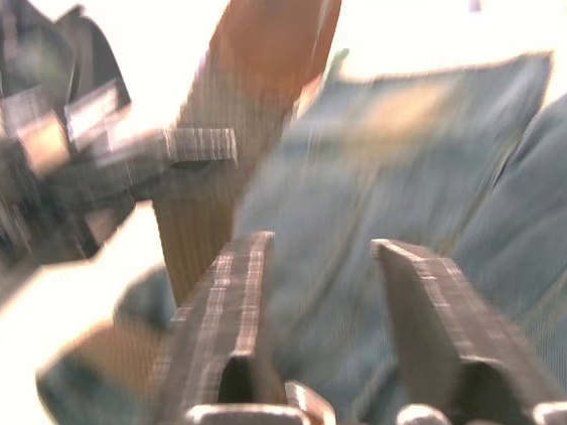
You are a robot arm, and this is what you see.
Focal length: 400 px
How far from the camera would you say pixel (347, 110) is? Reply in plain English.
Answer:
0.433 metres, roughly.
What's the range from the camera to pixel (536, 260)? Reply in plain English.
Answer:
About 0.206 metres.
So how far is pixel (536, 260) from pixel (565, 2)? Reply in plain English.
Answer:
That's roughly 0.327 metres.
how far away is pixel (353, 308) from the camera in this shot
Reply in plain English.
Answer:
About 0.227 metres.
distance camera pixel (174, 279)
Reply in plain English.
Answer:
Around 0.153 metres.
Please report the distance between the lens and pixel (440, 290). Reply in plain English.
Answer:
I'd say 0.069 metres.
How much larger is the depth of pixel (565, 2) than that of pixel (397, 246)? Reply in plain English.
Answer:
Approximately 0.282 metres.
